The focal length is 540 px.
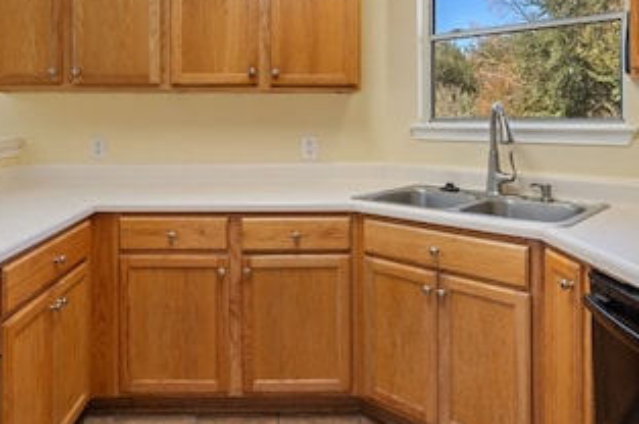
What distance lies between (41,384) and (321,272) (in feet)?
3.54

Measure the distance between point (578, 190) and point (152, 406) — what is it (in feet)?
6.50

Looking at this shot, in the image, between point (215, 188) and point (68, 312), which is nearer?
point (68, 312)

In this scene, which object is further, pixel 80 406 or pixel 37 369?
pixel 80 406

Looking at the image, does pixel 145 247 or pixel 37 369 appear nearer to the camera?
pixel 37 369

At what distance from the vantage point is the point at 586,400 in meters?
1.71

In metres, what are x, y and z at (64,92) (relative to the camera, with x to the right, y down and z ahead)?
(-1.32, -0.62, 2.65)

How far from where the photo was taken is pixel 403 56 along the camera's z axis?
9.07 ft

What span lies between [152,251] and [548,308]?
1.46 metres

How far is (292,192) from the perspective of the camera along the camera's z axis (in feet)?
8.32

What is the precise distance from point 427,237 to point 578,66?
1.05 meters

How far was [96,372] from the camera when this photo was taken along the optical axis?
89.7 inches

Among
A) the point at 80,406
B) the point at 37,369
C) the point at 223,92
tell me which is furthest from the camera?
the point at 223,92

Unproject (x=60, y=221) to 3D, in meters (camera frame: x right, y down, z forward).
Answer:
(-0.90, 0.02, 1.85)

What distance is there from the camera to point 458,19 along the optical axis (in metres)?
2.64

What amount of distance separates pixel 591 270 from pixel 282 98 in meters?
1.70

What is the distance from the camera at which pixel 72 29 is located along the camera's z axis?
237 centimetres

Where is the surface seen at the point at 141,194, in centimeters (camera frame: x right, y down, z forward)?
(-83, -9, 246)

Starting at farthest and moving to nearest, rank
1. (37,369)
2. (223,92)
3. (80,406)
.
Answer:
(223,92) → (80,406) → (37,369)

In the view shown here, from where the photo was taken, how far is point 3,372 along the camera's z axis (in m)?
1.55

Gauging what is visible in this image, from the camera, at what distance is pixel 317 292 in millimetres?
2321

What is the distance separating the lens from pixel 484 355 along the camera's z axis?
6.58 feet

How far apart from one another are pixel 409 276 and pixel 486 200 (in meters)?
0.47
